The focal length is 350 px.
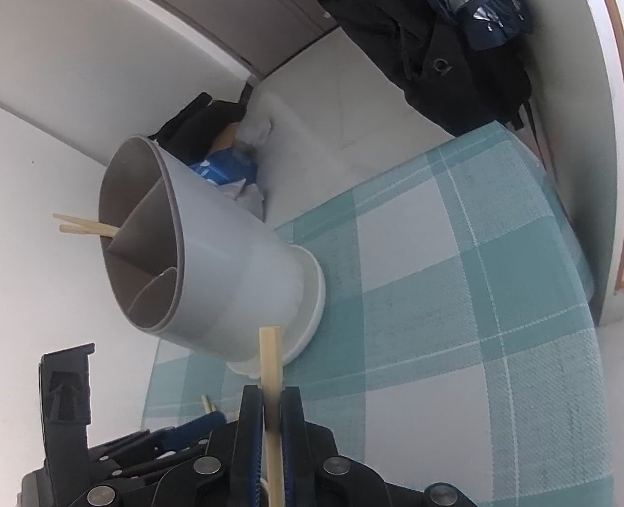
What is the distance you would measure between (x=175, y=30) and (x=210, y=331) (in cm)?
249.9

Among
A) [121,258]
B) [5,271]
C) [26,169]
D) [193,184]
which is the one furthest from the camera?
[26,169]

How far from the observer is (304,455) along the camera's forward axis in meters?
0.074

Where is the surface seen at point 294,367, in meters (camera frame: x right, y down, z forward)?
(-0.012, 0.083, 0.243)

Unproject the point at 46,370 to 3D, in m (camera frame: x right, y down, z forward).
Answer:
(-0.131, 0.054, 0.126)

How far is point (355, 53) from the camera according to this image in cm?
153.8

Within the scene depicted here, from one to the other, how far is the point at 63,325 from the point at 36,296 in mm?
134

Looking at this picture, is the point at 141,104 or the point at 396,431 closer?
the point at 396,431

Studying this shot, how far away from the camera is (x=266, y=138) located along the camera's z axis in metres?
1.653

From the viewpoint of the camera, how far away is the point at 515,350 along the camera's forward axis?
0.486ft

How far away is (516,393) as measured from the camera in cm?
13.6

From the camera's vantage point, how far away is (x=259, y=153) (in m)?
1.604

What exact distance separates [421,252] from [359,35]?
270mm

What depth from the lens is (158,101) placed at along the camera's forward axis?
1.581m

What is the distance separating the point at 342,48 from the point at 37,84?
1527 mm

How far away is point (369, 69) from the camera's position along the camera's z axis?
1.346 meters

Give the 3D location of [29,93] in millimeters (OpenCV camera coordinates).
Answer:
(-1140, -750, 988)

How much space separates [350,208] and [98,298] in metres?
1.053

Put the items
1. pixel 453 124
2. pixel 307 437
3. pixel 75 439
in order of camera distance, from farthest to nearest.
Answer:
pixel 453 124 → pixel 75 439 → pixel 307 437

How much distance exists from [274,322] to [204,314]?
0.050 metres

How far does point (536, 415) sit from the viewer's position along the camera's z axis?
123 millimetres

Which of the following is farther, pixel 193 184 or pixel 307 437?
pixel 193 184

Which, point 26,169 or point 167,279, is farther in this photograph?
point 26,169
